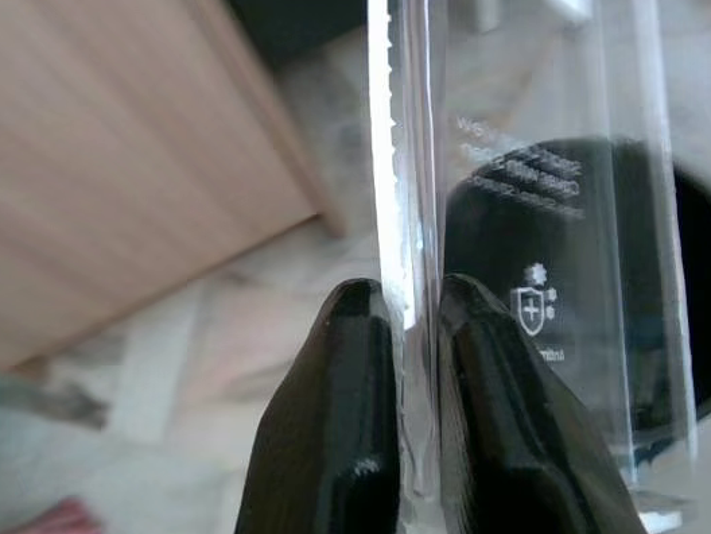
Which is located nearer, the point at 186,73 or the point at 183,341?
the point at 186,73

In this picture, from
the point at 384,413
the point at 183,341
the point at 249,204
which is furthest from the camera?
the point at 183,341

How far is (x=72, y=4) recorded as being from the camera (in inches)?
16.44

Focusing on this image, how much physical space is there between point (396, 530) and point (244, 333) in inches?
30.84

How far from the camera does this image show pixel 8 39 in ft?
1.390

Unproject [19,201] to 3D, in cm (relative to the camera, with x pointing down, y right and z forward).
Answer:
(-6.6, -33.9, 55.3)

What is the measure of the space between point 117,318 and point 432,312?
0.829 metres

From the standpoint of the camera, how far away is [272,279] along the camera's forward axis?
849mm

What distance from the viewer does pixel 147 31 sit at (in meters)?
0.456

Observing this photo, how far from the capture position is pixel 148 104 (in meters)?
0.514

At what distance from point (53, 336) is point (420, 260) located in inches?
32.99

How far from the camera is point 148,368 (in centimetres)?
84.2

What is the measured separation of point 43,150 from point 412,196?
1.732 feet

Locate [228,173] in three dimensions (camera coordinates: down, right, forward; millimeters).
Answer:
(-107, -145, 625)

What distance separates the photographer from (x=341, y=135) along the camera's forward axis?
0.917 m

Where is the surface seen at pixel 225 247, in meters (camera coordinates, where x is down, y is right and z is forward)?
(-0.028, -0.180, 0.764)

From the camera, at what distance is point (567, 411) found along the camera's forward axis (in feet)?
0.207

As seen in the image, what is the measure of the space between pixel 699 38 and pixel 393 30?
3.195ft

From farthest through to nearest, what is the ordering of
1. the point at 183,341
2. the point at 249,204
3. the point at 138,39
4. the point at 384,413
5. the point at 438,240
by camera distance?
the point at 183,341 → the point at 249,204 → the point at 138,39 → the point at 438,240 → the point at 384,413

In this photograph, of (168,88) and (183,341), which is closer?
(168,88)

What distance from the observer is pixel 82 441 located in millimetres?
830

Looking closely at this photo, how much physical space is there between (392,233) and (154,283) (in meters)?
0.743
